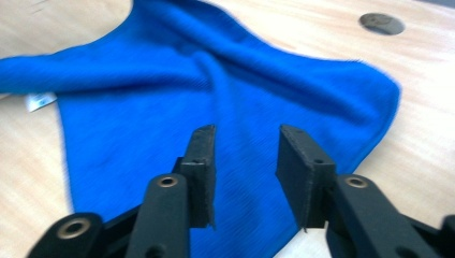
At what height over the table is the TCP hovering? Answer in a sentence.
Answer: The drop is 2.2 in.
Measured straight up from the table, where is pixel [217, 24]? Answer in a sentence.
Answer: Its height is 0.7 in.
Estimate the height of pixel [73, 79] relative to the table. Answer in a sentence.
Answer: It's 0.8 in up.
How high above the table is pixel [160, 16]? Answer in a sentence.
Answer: Its height is 0.9 in.
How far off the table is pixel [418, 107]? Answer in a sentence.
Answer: It's 0.0 in up.
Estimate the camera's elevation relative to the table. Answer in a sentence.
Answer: The camera is at 5.9 in.
